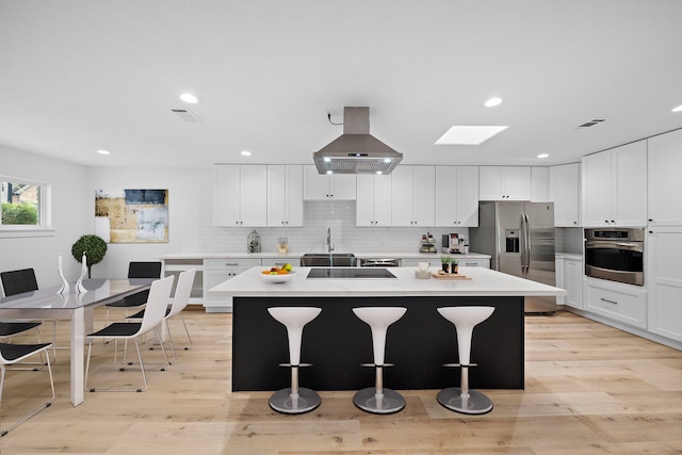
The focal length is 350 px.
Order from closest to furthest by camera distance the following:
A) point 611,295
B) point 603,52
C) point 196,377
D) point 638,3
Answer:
point 638,3
point 603,52
point 196,377
point 611,295

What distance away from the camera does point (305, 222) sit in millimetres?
5949

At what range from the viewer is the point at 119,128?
363cm

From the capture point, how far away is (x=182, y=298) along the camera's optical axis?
11.7ft

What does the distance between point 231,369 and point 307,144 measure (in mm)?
2661

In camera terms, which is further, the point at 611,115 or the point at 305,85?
the point at 611,115

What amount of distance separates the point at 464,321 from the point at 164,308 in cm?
260

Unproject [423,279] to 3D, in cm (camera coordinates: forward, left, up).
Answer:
(295, -70, -45)

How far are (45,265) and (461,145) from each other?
611 centimetres

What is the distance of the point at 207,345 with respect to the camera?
12.7ft

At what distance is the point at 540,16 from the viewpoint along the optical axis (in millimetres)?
1740

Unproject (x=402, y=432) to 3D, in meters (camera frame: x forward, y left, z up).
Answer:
(2.22, -0.39, -1.31)

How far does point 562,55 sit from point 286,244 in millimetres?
4505

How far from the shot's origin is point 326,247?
19.4 feet

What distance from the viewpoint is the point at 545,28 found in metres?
1.84

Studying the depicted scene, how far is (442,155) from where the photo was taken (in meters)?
4.95

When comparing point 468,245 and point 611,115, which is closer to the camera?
point 611,115

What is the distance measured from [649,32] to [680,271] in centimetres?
304

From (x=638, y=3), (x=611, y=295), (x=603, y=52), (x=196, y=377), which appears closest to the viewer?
(x=638, y=3)

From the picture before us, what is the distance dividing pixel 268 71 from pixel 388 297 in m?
1.88

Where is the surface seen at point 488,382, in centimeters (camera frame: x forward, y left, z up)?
(283, -120, -126)

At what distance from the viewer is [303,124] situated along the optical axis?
3475mm

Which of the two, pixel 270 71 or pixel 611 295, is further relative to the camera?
pixel 611 295
